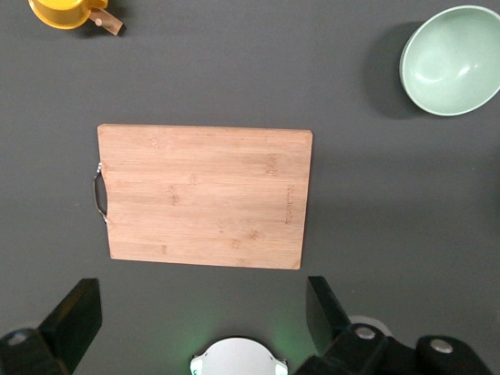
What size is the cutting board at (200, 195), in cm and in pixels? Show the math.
True size ≈ 32.6 cm
Edge pixels: (107, 192), (306, 200)
Apparent size = √((306 - 107)² + (200 - 192)²) = 199 px
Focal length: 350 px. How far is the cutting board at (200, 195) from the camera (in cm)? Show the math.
Depth = focal length · true size / apparent size = 350 · 32.6 / 199 = 57.3 cm
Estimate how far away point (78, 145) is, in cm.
57.4
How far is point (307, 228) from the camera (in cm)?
58.9
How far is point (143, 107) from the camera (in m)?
0.55
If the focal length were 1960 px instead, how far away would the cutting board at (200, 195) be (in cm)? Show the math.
Depth = focal length · true size / apparent size = 1960 · 32.6 / 199 = 321.1 cm
